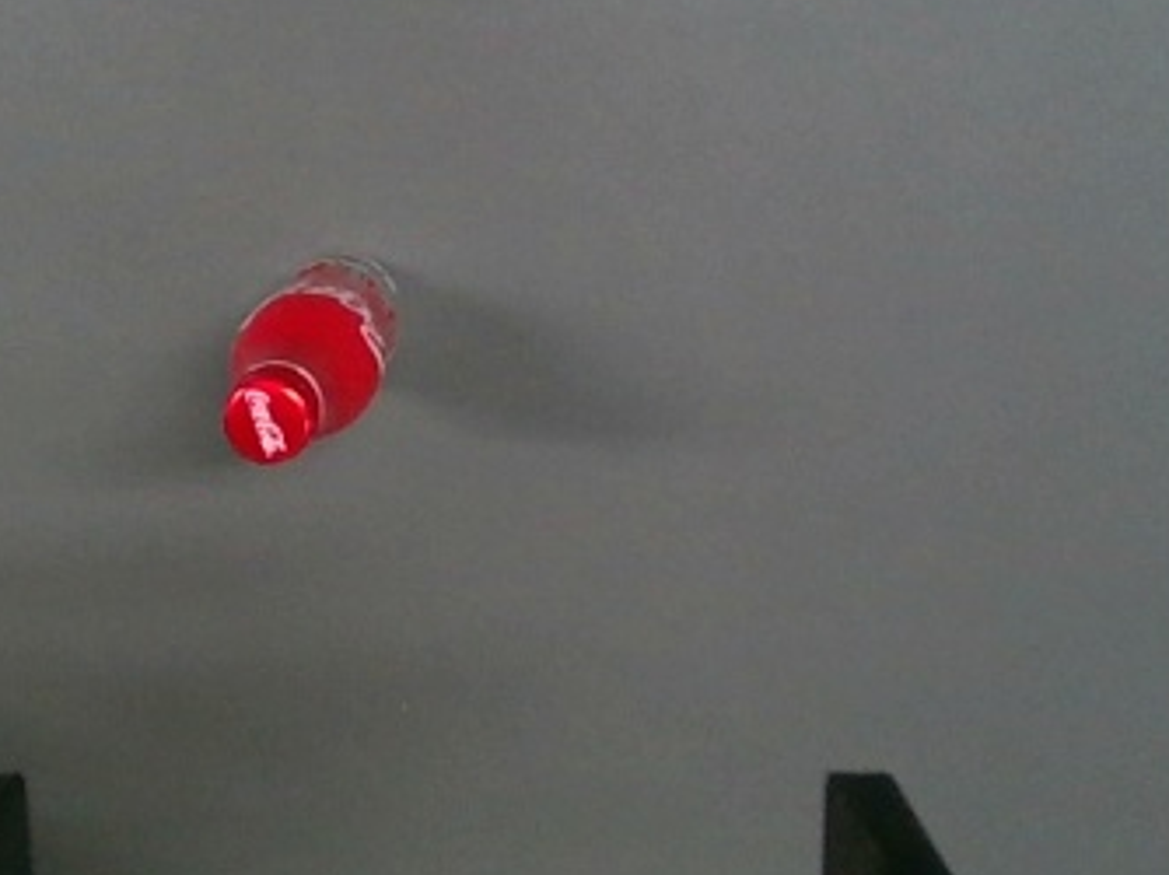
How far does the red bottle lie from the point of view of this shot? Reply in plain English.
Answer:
In camera coordinates, the red bottle has a depth of 16.9 inches.
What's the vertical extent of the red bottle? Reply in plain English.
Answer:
The red bottle rises 7.6 inches from the table.
